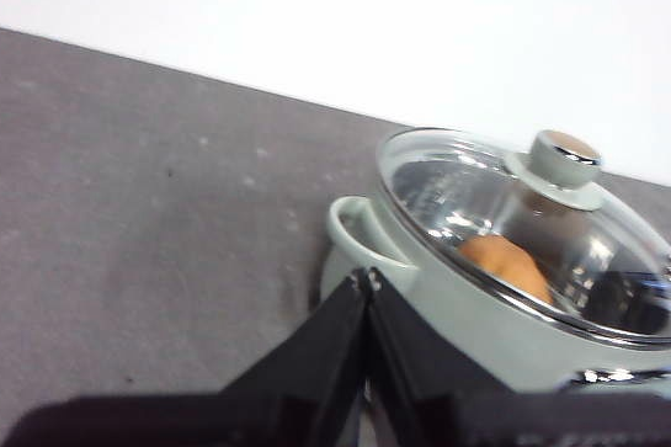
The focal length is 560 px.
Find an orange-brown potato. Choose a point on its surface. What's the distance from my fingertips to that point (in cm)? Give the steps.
Where the fingertips would meet: pixel (364, 286), depth ≈ 13.3 cm
Orange-brown potato: pixel (494, 253), depth ≈ 40.1 cm
Forward = object depth - fingertip depth = 40.1 - 13.3 = 26.8 cm
Right of the fingertips ≈ 9.3 cm
Down from the fingertips ≈ 3.0 cm
Distance = sqrt(forward^2 + right^2 + down^2) = sqrt(26.8^2 + 9.3^2 + 3.0^2) = 28.5 cm
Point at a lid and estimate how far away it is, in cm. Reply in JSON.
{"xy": [622, 276], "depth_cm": 42.8}
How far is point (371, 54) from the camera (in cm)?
82.8
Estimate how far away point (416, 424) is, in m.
0.072
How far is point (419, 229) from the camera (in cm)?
31.8
